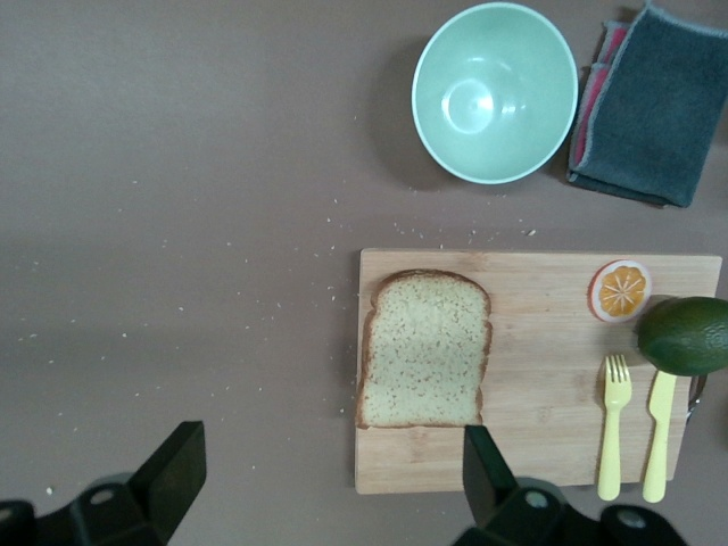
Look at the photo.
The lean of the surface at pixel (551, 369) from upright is 88 degrees.
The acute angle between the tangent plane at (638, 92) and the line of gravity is 88 degrees.
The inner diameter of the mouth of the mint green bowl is 110 mm.
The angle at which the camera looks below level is 76 degrees.
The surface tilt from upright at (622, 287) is 89 degrees.
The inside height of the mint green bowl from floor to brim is 41 mm.
